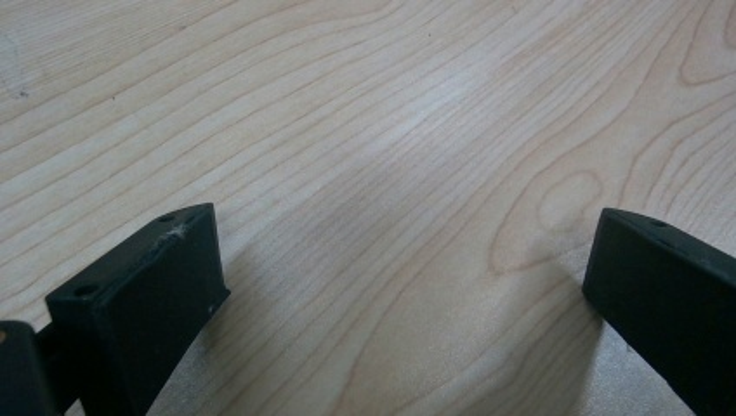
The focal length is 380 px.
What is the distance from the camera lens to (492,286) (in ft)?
0.33

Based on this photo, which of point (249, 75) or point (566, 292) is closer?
point (566, 292)

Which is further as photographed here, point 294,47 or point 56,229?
point 294,47

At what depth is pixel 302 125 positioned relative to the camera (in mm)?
121

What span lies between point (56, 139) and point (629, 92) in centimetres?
18.8

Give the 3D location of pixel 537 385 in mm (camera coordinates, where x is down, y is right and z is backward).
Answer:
(43, 41, -90)

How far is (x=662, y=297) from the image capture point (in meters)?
0.07

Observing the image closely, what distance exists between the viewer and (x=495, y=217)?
0.354 ft

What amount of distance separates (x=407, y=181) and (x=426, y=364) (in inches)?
2.01

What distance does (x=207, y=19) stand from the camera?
0.14m

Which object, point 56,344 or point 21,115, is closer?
point 56,344

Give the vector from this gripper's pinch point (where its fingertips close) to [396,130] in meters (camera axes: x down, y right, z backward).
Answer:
(-0.032, -0.001, -0.006)

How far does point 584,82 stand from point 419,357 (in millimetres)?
106

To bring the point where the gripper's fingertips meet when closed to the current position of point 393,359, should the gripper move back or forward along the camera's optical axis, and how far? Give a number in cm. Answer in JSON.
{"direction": "back", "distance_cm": 2.1}

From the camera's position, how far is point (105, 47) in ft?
0.44

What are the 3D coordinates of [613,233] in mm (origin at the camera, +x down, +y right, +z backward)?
(5, 51, -78)

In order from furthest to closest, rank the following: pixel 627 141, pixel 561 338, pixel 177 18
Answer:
pixel 177 18, pixel 627 141, pixel 561 338

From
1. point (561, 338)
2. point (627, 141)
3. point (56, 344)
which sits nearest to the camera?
point (56, 344)

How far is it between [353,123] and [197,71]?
0.06m

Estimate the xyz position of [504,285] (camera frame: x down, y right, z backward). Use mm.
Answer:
(20, 36, -100)

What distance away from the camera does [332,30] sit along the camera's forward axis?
138 millimetres

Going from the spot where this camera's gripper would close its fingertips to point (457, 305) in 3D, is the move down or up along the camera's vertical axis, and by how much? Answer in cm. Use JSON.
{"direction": "down", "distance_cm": 1.8}

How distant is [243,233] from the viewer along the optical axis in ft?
0.35

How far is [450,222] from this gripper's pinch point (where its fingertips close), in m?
0.01

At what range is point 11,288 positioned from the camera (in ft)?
0.33

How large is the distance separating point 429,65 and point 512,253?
0.07 metres

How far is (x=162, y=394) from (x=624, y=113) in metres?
0.15
